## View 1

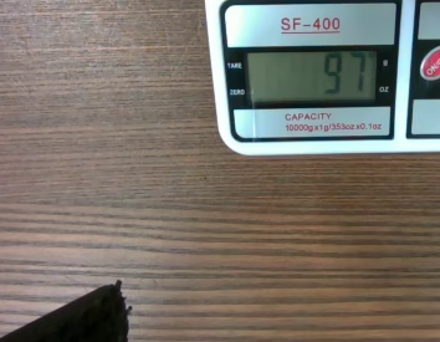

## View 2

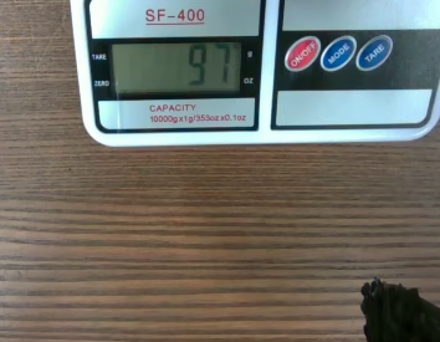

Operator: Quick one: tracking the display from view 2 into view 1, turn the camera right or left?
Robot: Right.
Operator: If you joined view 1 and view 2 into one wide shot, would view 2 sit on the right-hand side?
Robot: Yes.
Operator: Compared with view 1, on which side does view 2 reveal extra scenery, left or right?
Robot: Right.
